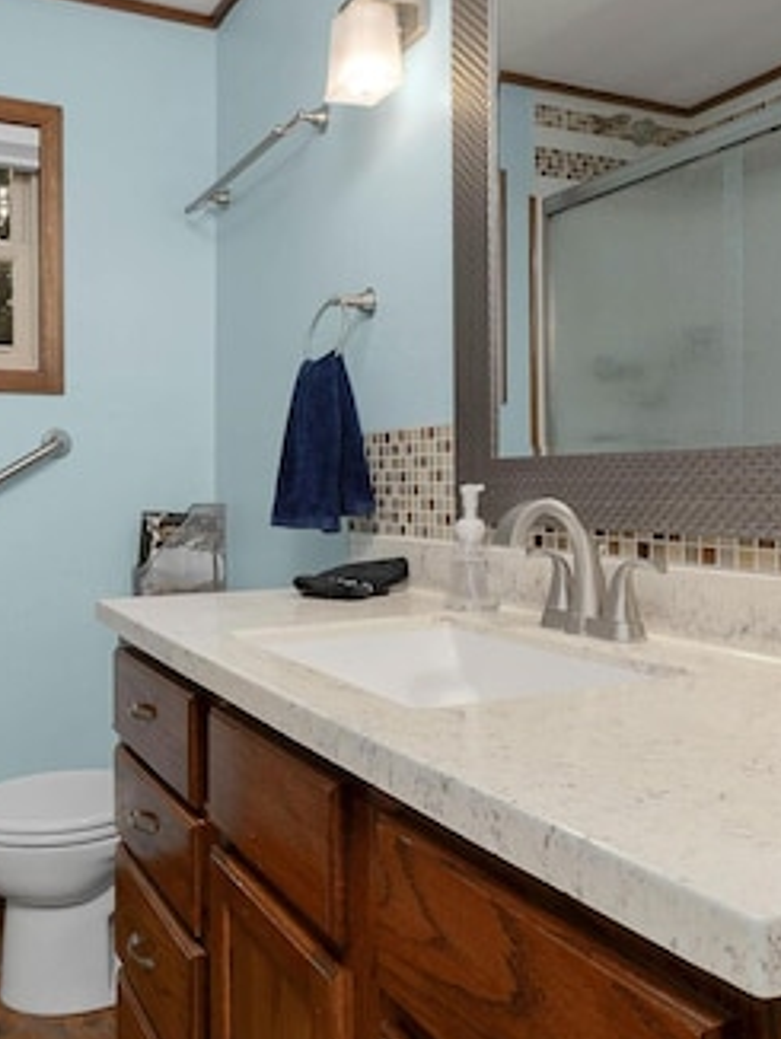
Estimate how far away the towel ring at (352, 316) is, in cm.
179.0
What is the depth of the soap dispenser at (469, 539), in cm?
131.2
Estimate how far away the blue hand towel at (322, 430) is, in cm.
168.5
